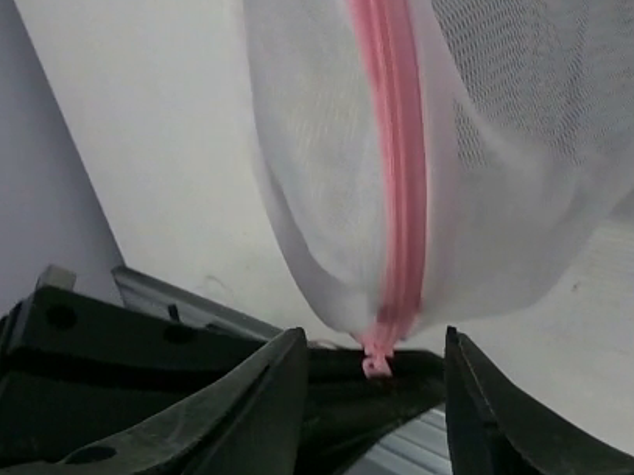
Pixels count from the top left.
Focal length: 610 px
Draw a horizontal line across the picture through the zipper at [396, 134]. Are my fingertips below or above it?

Below

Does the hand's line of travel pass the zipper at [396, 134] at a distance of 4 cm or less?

No

